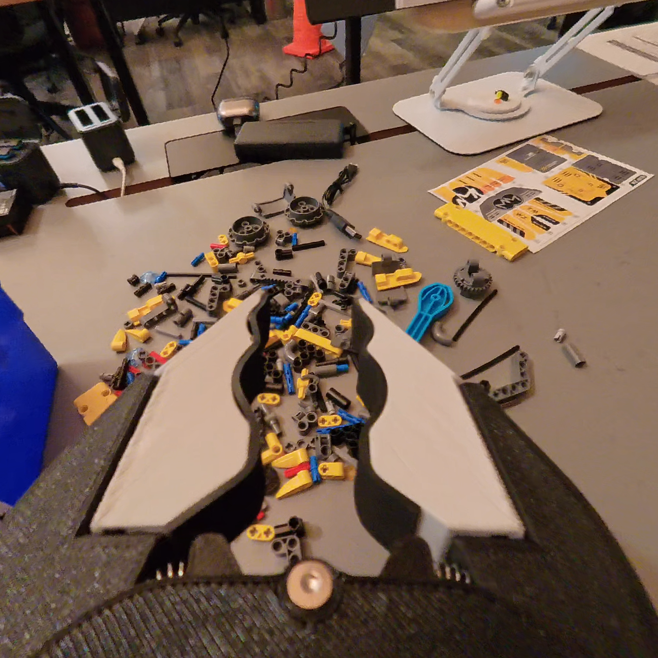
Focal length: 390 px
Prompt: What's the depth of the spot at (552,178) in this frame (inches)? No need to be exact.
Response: Somewhere near 17 in.

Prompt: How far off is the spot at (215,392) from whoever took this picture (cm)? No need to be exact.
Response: It's roughly 9 cm from the lens.

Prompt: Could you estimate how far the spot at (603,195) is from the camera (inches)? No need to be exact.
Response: Around 16 in.

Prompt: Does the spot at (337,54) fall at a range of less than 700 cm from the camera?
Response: Yes.

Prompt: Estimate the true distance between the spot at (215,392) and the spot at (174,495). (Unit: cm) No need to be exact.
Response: I get 3 cm.

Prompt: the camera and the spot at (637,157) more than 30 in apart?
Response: No.

